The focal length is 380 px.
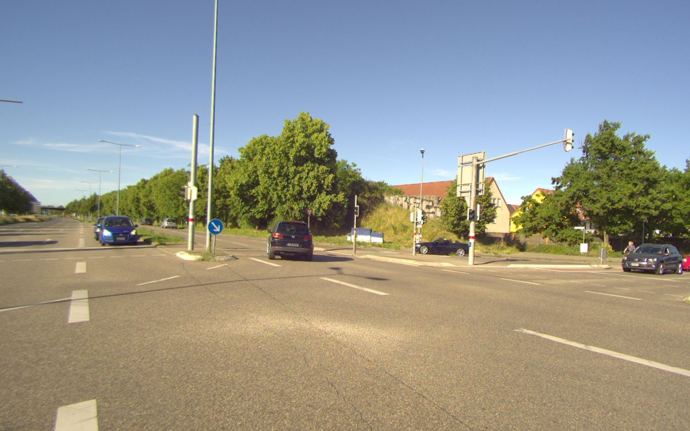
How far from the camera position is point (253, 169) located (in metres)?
46.3

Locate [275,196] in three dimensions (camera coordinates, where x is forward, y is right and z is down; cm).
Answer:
(3825, -693, -184)

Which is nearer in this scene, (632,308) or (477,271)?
(632,308)

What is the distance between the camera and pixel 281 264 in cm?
1361

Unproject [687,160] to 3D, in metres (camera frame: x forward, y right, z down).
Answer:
(42.62, 39.21, -6.07)

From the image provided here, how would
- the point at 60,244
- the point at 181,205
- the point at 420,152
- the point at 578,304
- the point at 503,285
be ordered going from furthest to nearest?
the point at 181,205
the point at 420,152
the point at 60,244
the point at 503,285
the point at 578,304

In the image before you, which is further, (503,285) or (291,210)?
(291,210)

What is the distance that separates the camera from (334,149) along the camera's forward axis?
4084 cm

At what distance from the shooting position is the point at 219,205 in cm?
5912

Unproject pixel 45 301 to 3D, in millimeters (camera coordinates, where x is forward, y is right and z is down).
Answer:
(6929, -5355, 1473)

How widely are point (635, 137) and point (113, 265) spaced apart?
44.9 metres

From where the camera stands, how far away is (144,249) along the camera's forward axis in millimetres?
17820

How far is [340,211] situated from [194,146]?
21.8 meters

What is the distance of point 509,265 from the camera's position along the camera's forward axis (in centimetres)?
2044

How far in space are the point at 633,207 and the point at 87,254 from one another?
43617 millimetres

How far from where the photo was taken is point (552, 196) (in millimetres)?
39599

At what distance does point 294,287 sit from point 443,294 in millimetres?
3588

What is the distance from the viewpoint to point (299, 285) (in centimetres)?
924

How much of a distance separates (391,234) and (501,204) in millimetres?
35153

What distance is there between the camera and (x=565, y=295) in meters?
10.1

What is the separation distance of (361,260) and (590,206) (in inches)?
1250

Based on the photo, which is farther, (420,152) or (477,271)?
(420,152)

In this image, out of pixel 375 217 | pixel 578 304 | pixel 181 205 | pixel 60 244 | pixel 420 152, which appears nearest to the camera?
pixel 578 304
